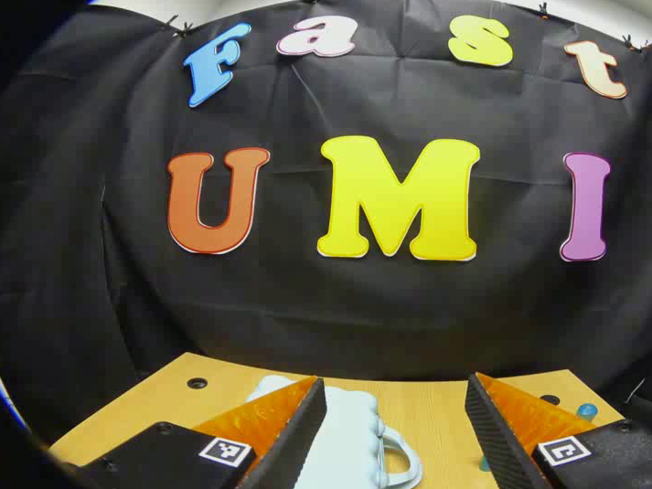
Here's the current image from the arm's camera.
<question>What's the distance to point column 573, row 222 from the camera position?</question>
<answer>~47.3 cm</answer>
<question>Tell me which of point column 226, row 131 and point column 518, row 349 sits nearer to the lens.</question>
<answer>point column 518, row 349</answer>
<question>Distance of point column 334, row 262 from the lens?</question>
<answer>~61.1 cm</answer>
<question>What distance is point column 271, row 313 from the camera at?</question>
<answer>~65.8 cm</answer>
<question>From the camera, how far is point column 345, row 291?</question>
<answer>~60.8 cm</answer>
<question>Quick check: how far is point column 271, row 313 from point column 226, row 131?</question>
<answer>~52.4 cm</answer>
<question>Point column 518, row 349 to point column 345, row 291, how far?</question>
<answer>~43.9 cm</answer>
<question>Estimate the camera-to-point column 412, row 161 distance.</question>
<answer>~56.1 cm</answer>
